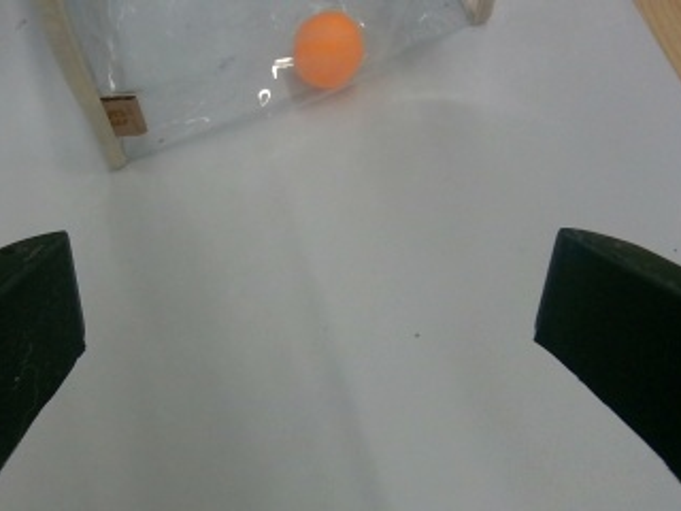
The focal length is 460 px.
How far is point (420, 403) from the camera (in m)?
0.251
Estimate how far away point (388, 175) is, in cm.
27.3
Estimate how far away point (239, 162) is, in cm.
27.9
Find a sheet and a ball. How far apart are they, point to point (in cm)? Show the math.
Sheet: at (305, 320), depth: about 26.1 cm
Ball: at (330, 50), depth: about 26.5 cm
Gap across the image: about 15.5 cm
Depth gap = 26.5 - 26.1 = 0.4 cm
Total distance = sqrt(gap across the image^2 + depth gap^2) = sqrt(15.5^2 + 0.4^2) = 15.5 cm
